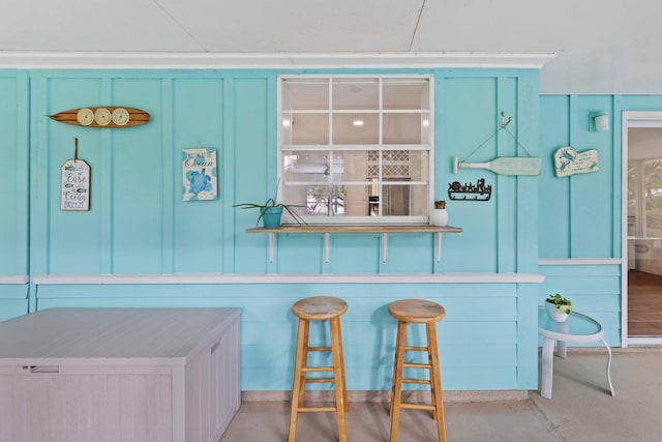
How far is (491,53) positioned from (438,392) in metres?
2.16

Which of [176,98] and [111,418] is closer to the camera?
[111,418]

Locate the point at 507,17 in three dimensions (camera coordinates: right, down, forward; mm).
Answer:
(964, -1114, 1638)

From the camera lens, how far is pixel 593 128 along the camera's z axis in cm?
275

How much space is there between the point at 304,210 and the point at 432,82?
4.24ft

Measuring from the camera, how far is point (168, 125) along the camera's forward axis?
2094mm

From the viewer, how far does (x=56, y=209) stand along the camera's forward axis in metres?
2.10

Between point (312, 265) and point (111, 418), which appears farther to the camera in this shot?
point (312, 265)

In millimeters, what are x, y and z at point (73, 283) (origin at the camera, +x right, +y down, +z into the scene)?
(-1773, 428, 2066)

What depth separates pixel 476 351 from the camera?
210 centimetres

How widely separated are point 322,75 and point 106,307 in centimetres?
221

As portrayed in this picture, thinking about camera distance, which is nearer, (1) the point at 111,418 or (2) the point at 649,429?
(1) the point at 111,418

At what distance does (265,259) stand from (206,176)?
27.8 inches

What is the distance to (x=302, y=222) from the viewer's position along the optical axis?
2158mm

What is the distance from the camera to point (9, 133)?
2092mm

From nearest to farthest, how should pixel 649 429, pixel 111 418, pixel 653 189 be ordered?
pixel 111 418, pixel 649 429, pixel 653 189

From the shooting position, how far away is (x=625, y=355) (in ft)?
8.92

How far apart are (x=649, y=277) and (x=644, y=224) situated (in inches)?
21.9

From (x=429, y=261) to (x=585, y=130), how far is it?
209 cm

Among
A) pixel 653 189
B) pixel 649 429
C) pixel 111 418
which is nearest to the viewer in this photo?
pixel 111 418

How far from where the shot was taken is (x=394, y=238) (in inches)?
83.0

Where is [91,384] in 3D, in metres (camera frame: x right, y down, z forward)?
(-1.09, 0.74, 1.36)

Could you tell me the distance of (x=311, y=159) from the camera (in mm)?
2568
